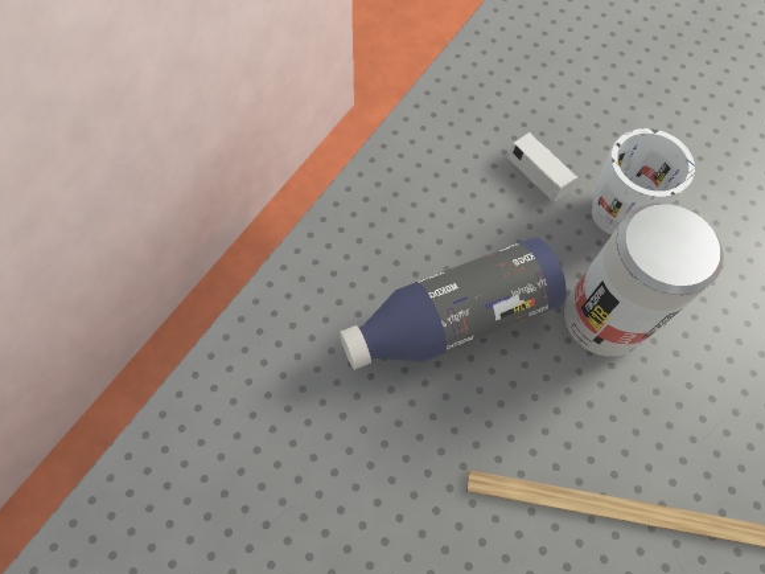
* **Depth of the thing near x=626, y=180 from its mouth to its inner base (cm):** 7.1 cm
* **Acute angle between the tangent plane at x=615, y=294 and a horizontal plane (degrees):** 90 degrees
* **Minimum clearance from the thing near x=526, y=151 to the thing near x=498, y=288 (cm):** 6.7 cm
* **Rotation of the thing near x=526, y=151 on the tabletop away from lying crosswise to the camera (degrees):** 52 degrees
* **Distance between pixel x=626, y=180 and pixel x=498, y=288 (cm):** 12.9 cm
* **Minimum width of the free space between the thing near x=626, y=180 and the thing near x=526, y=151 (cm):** 1.8 cm
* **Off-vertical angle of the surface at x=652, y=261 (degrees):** 90 degrees
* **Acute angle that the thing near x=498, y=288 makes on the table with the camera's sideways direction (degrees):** 24 degrees
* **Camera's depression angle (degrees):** 64 degrees
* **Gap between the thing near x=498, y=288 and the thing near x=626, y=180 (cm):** 7.0 cm
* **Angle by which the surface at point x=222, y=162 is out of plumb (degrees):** 0 degrees
